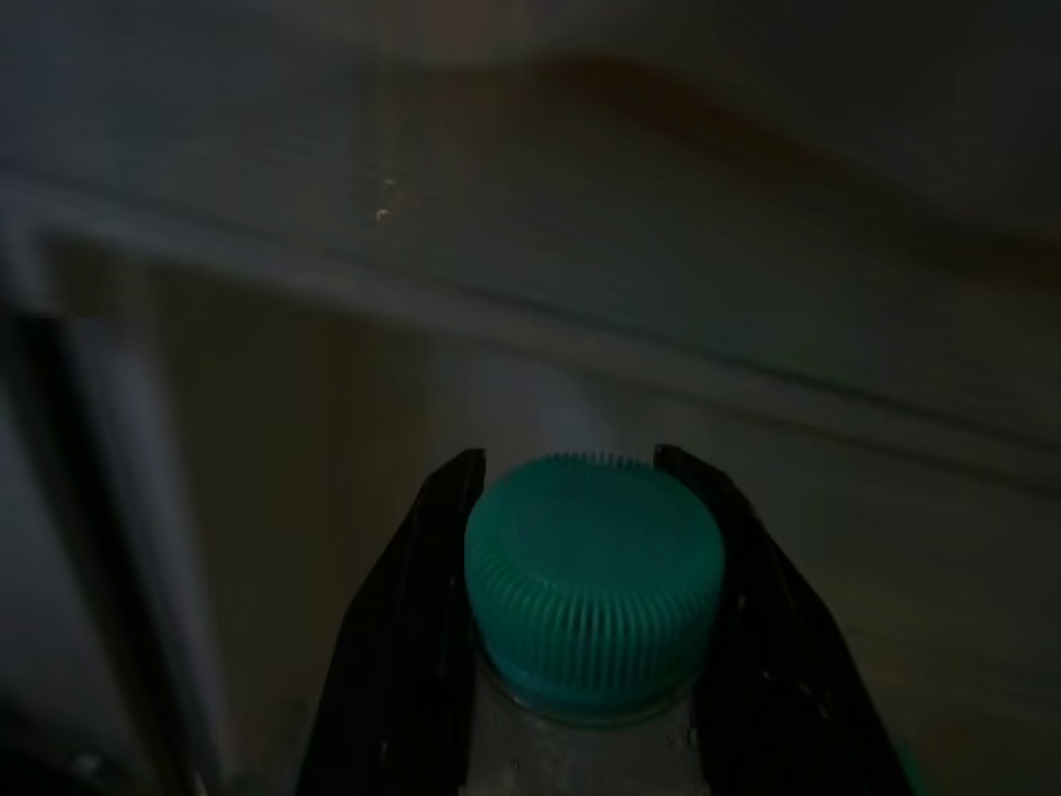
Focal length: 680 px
How far into the scene is the teal cap at <594, 559>, counting from the camera in cm? Leave out the unit. -> 6.9
check: width of the teal cap at <594, 559> < 5.5 cm? -> yes
